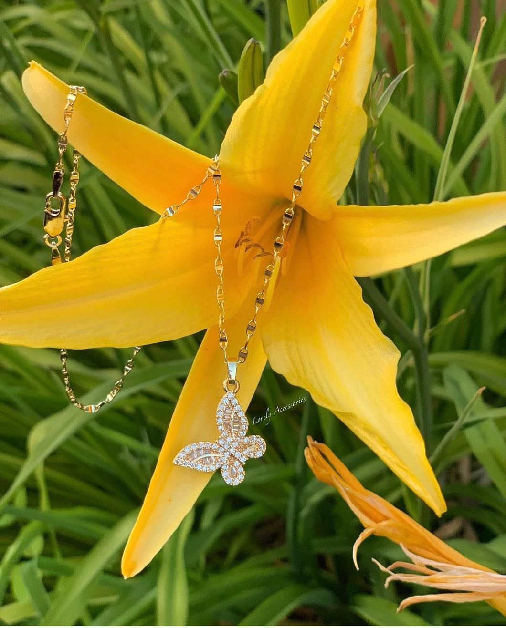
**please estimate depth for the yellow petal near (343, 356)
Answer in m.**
~0.179 meters.

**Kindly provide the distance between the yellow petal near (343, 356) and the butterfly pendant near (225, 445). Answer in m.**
~0.036 meters.

